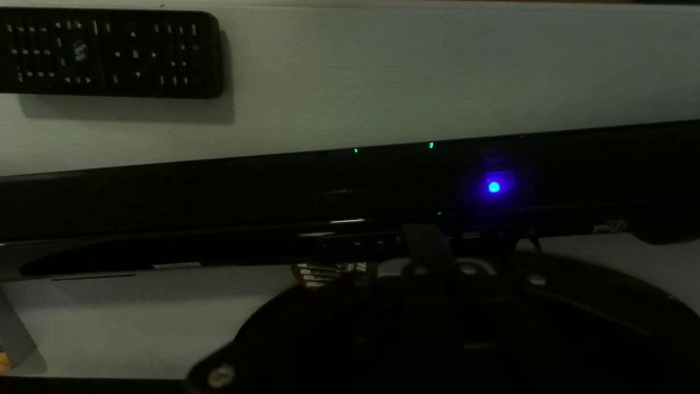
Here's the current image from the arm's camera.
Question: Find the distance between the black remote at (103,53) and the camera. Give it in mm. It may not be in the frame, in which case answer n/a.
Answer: About 275 millimetres from the camera.

